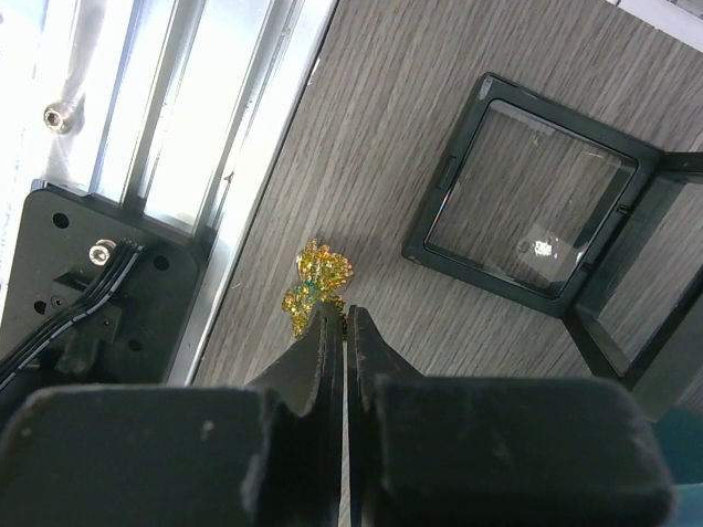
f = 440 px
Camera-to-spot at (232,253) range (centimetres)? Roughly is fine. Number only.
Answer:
17
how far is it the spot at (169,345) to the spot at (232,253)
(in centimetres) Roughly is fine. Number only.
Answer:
5
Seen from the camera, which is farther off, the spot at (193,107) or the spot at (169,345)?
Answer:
spot at (169,345)
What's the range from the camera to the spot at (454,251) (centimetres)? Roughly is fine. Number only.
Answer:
17
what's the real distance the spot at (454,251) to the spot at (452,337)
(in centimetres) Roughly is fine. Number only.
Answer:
4
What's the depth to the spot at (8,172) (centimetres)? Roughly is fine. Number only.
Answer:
16
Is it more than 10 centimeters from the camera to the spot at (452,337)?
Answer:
yes
